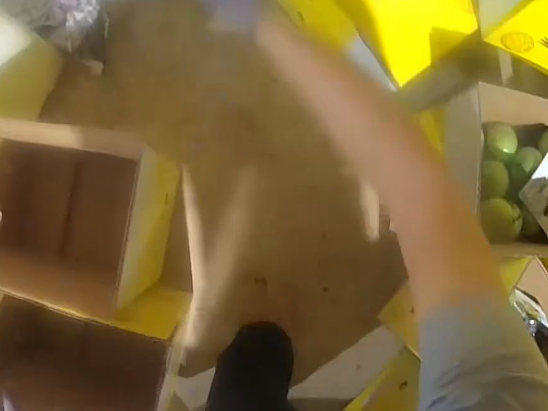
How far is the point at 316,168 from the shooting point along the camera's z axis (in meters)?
0.658

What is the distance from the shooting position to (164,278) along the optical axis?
0.606 m

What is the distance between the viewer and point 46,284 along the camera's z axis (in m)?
0.591

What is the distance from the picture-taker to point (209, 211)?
62.3 centimetres

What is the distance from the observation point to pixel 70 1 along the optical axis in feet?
1.832

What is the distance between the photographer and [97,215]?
0.614 metres

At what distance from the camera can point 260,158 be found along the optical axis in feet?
2.098

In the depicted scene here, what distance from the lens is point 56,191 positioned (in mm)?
582
